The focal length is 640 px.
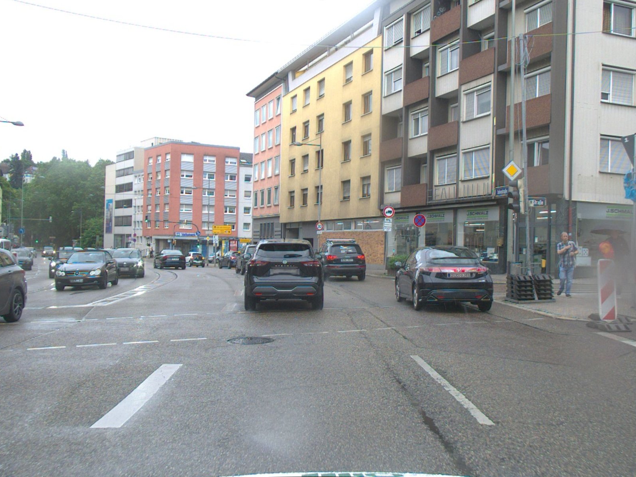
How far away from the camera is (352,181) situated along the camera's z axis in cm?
4599

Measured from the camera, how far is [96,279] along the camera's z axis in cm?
2314

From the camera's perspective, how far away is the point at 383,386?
6803mm

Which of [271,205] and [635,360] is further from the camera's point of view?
[271,205]

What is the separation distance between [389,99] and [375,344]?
3304cm

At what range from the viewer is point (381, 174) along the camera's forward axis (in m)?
41.8

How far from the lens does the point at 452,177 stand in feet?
115

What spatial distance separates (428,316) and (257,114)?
5926cm

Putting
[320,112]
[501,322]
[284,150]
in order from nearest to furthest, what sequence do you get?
[501,322] < [320,112] < [284,150]

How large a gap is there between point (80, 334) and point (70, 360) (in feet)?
7.75

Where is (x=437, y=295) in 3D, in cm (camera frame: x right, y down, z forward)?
(259, 119, 1397)

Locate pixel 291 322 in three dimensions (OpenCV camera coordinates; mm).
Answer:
(-515, 1560, 12508)

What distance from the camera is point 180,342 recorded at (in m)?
9.81

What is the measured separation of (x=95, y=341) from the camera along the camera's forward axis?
1004cm

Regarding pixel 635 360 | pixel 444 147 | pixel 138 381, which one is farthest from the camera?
pixel 444 147

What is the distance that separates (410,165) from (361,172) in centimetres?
633

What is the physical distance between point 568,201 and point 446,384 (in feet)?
73.1

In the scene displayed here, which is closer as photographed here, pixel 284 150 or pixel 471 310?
pixel 471 310

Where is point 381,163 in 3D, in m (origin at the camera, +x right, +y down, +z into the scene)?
(4.13, -4.64, 41.74)

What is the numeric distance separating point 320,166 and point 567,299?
3245 centimetres

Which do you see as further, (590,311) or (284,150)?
(284,150)

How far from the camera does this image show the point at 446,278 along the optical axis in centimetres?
1398

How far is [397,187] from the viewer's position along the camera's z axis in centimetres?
4065
